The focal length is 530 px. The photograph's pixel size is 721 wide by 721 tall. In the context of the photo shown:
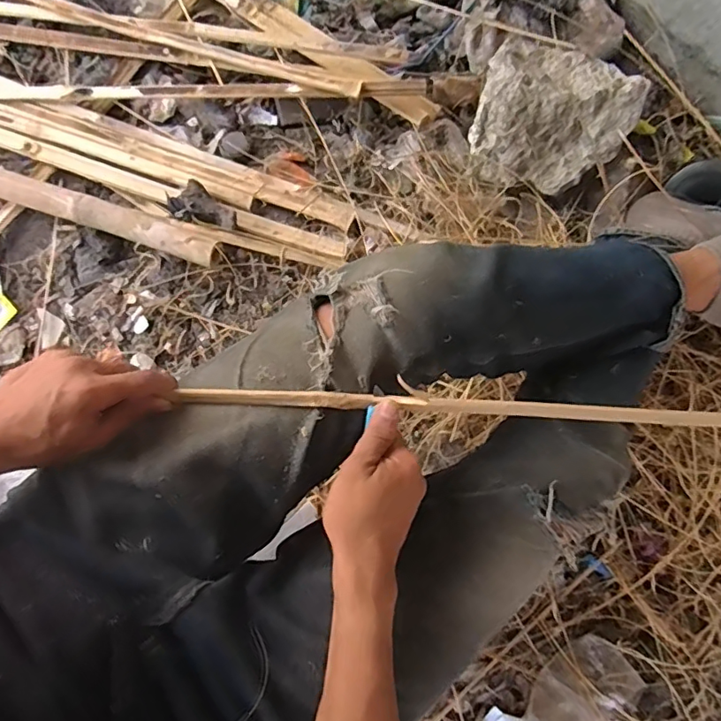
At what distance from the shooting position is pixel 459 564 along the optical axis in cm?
46.2

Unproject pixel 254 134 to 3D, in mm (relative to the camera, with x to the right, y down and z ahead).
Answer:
(-164, -347, 813)

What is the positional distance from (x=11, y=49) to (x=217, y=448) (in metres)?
0.813

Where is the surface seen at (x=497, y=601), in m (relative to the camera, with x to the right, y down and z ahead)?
(0.118, 0.208, 0.458)

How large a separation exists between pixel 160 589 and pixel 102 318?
0.499 meters

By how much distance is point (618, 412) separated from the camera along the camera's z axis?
0.454 m

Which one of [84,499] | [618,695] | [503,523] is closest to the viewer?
[84,499]

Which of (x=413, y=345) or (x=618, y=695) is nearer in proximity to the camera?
(x=413, y=345)

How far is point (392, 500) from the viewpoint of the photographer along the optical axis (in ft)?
1.304

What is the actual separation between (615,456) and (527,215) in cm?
40.8

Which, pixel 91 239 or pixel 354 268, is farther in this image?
pixel 91 239

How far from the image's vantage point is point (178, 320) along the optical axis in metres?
0.763

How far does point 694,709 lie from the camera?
0.652 meters

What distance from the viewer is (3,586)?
356mm

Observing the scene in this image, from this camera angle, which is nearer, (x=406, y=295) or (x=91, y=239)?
(x=406, y=295)

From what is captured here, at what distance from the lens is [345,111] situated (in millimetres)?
821

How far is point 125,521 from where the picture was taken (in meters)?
0.419

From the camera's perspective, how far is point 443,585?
0.456m

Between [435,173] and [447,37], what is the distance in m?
0.242

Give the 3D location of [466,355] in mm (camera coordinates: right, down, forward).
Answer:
(98, -5, 493)

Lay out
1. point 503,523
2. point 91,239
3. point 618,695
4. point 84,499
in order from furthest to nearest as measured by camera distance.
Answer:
point 91,239
point 618,695
point 503,523
point 84,499

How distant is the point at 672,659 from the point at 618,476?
0.315 meters

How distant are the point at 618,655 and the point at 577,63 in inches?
31.18
